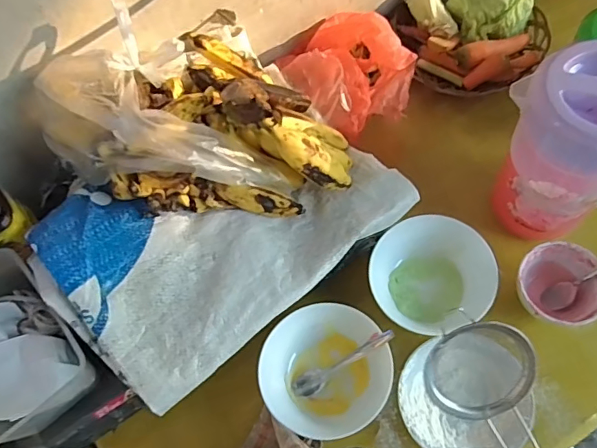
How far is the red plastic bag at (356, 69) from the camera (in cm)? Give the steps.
Opposite edges: (317, 26), (400, 115)
Physical span ≈ 15.7 cm
Span in pixels = √((400 - 317)² + (115 - 26)²) = 122 px
Focal length ≈ 500 px
Distance = focal length × physical span / span in pixels = 500 × 15.7 / 122 = 64.3 cm
